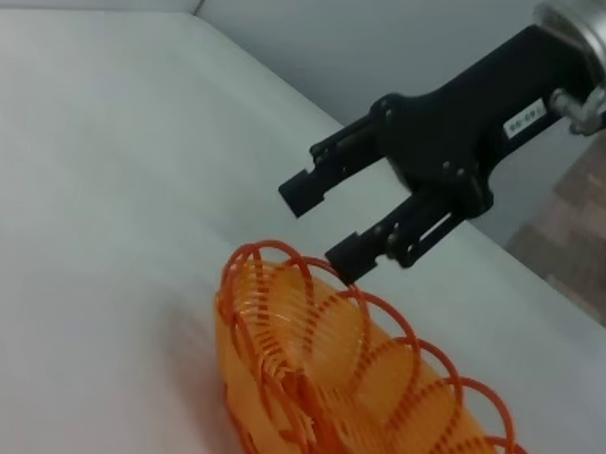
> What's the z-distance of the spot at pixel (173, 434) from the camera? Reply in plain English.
Somewhere near 37.2 cm.
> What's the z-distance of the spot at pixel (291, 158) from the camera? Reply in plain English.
Somewhere near 70.0 cm.
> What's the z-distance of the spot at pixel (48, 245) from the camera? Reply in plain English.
Somewhere near 42.5 cm.
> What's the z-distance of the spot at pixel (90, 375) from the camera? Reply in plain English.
Somewhere near 37.1 cm.
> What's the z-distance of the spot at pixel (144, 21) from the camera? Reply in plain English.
Somewhere near 76.3 cm.
